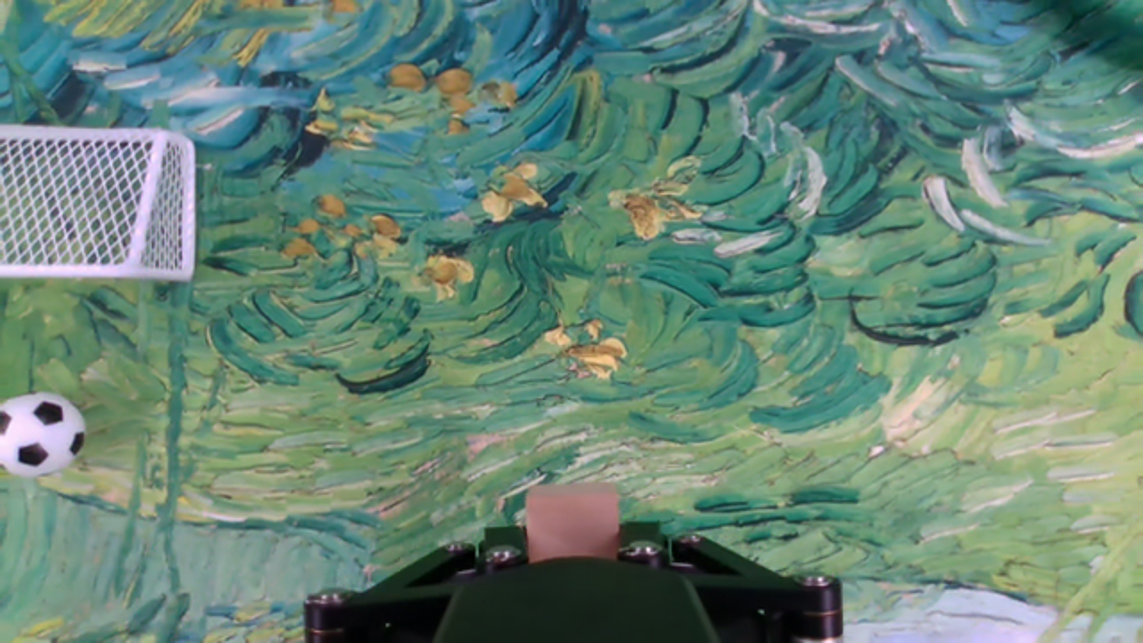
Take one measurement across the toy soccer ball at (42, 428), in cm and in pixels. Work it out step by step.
Physical size ≈ 3.3 cm
Edges: (42, 393), (42, 474)
Apparent size = 474 - 393 = 81 px
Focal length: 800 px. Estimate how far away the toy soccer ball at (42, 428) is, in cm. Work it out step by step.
Depth = focal length × physical size / apparent size = 800 × 3.3 / 81 = 32.6 cm
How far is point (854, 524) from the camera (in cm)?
37.5
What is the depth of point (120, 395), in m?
0.360
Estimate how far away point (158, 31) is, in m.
0.359
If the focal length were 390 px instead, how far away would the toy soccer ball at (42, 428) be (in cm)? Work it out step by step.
Depth = focal length × physical size / apparent size = 390 × 3.3 / 81 = 15.9 cm
